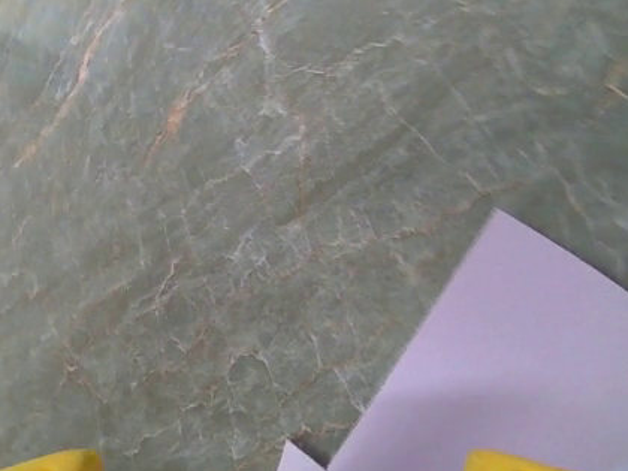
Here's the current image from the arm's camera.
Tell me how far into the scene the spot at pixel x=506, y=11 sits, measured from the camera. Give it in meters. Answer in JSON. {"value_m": 0.181}
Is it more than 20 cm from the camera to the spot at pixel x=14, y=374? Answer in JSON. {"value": true}
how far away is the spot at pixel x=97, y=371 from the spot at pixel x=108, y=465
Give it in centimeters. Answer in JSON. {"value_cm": 4.7}
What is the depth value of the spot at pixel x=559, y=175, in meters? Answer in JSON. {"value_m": 0.162}
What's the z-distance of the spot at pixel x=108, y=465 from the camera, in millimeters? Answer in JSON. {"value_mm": 275}
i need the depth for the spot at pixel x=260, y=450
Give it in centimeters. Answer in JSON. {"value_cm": 21.4}
